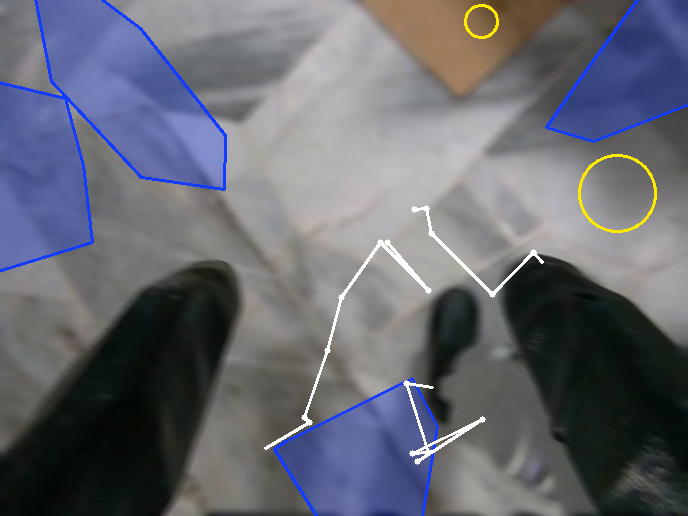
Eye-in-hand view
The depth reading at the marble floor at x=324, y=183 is 0.69 m.
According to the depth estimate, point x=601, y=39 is 0.64 m from the camera.
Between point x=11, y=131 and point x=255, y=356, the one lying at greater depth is point x=11, y=131.
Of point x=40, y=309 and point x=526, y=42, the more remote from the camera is point x=40, y=309.
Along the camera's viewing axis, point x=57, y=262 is 0.78 m out.
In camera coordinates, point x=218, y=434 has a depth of 0.70 m.
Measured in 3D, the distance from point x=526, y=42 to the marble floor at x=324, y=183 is 0.37 m.
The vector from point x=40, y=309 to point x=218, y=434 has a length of 0.41 m.
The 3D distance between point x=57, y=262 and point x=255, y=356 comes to 0.41 m.
